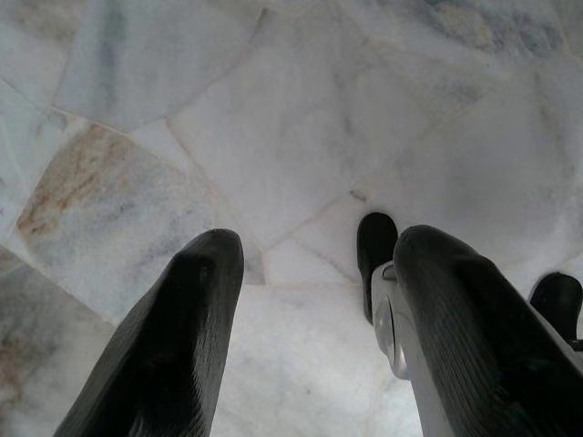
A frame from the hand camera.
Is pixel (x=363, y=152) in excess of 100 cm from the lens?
No.
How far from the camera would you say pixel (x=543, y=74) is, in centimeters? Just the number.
63.8
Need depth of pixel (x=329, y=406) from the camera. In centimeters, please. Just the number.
67.2
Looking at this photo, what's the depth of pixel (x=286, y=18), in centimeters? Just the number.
68.3
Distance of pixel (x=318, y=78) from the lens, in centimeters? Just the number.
67.6
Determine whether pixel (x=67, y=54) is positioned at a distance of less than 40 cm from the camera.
No.
